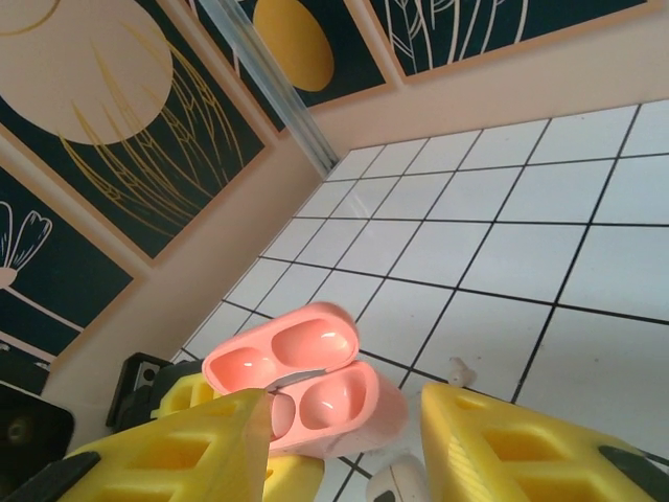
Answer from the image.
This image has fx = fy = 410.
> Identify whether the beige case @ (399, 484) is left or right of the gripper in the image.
Right.
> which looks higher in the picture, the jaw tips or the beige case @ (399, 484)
The jaw tips.
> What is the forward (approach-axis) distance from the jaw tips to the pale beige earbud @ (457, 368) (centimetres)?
Approximately 21.4 cm.
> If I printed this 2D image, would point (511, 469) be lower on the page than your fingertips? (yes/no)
Yes.
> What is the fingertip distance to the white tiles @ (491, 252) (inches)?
Approximately 15.3 in.
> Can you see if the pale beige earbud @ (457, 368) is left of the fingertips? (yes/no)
No.
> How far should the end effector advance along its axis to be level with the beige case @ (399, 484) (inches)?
Approximately 5.5 in.
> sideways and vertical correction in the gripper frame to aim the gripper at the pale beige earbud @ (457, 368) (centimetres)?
Right 10.6 cm / down 17.9 cm.
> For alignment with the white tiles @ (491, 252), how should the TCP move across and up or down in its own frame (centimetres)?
Right 16.6 cm / down 12.2 cm.
